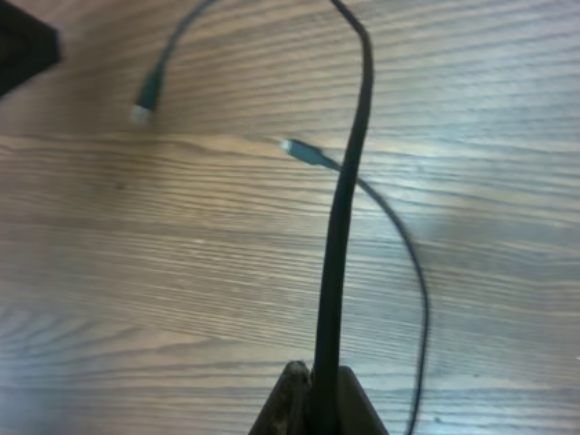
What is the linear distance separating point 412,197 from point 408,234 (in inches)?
1.04

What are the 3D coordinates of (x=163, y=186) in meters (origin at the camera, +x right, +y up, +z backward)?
(-0.103, 0.025, -0.376)

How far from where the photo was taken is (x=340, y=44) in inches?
12.42

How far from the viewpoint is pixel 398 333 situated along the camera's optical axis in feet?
1.040

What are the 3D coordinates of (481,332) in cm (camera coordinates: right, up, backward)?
(13.2, -7.9, -29.6)

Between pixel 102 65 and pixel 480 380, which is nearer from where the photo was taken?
pixel 480 380

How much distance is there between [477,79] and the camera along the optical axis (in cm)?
28.5

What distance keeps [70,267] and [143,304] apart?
81 millimetres

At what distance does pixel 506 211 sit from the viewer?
0.936 feet

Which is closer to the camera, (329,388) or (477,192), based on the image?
(329,388)

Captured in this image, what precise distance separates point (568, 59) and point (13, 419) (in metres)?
0.571

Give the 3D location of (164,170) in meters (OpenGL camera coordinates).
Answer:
(-0.101, 0.039, -0.374)

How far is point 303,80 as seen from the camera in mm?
327

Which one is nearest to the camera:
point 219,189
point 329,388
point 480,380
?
point 329,388

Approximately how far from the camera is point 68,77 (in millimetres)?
401

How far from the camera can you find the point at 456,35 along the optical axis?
288 mm

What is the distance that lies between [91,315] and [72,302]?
0.078 feet

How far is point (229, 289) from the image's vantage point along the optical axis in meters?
0.363

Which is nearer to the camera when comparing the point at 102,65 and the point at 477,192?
the point at 477,192

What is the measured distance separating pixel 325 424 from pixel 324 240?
0.262m

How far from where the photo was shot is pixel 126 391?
40.8 cm

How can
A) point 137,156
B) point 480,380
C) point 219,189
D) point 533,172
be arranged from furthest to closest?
point 137,156
point 219,189
point 480,380
point 533,172

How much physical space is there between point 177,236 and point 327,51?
188 mm
